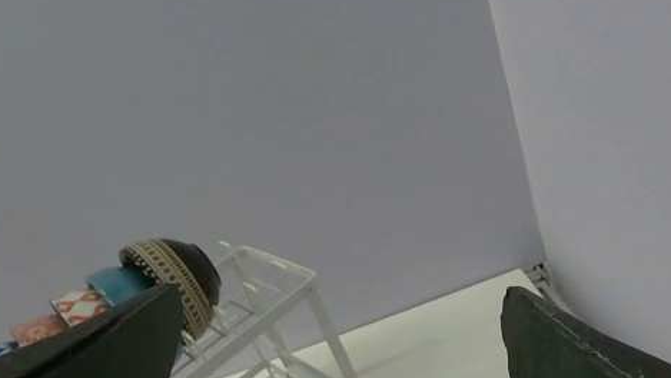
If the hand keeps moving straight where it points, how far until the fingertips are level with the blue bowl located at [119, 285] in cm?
19.4 centimetres.

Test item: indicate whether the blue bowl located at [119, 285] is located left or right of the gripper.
Left.

